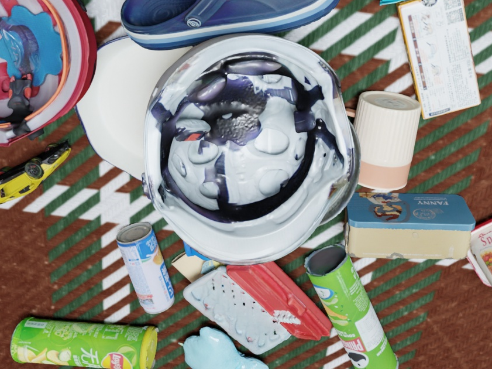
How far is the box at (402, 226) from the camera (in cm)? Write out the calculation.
Edges: (346, 225), (474, 227)
Physical size ≈ 17.7 cm
Size in the image = √((474 − 346)² + (227 − 225)²) = 128 px
Focal length ≈ 540 px
Distance = focal length × physical size / size in the image = 540 × 17.7 / 128 = 74.7 cm
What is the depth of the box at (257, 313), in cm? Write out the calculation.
Edges: (183, 290), (330, 332)
Physical size ≈ 23.2 cm
Size in the image = √((330 − 183)² + (332 − 290)²) = 153 px
Distance = focal length × physical size / size in the image = 540 × 23.2 / 153 = 81.9 cm
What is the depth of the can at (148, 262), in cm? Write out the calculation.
Edges: (130, 224), (161, 312)
Physical size ≈ 14.0 cm
Size in the image = √((161 − 130)² + (312 − 224)²) = 93 px
Distance = focal length × physical size / size in the image = 540 × 14.0 / 93 = 81.3 cm
